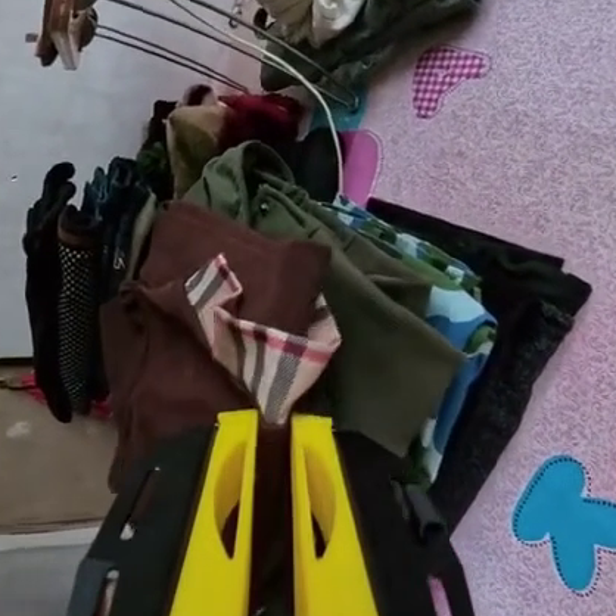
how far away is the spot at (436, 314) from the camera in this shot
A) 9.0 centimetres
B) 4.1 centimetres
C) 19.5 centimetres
C)
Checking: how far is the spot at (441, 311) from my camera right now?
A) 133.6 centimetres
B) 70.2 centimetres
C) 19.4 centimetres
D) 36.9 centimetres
C)
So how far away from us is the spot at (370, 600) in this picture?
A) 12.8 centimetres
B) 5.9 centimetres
B)
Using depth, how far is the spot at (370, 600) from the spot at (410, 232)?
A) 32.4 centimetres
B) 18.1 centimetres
A)
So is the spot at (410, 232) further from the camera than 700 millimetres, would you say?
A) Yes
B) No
B)
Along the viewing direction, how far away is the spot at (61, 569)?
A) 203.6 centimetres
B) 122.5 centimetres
B)
